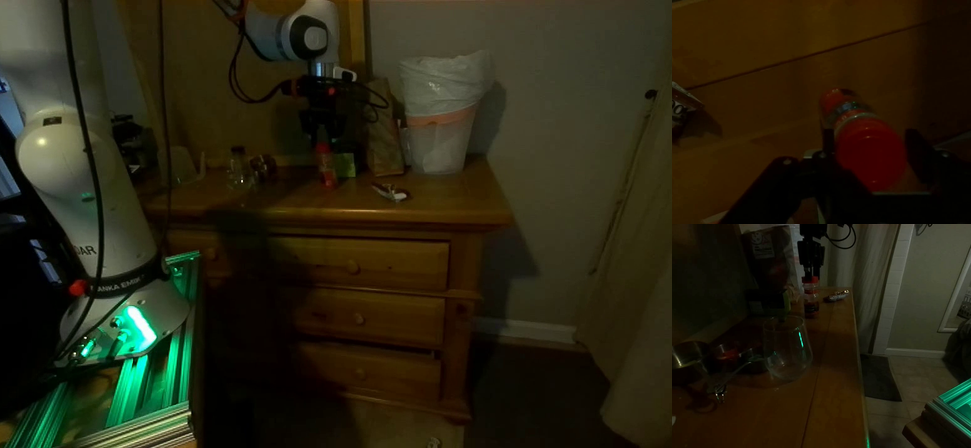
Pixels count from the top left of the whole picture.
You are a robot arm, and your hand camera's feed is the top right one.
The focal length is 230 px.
<question>How far away from the viewer does the lid @ (871, 156) sit in cm? Reply in plain English.</question>
<answer>15.1 centimeters from the camera.</answer>
<question>Tell me how far into the scene the spot at (890, 112) sits, measured from the camera. (Unit: cm) Reply in plain English.</question>
<answer>About 29.7 centimeters.</answer>
<question>distance camera the spot at (970, 85)
(Unit: cm) Reply in plain English.</question>
<answer>It's 29.5 centimeters away.</answer>
<question>Please tell me the depth of the spot at (756, 116) as seen from the camera. (Unit: cm) Reply in plain English.</question>
<answer>It's about 28.4 centimeters away.</answer>
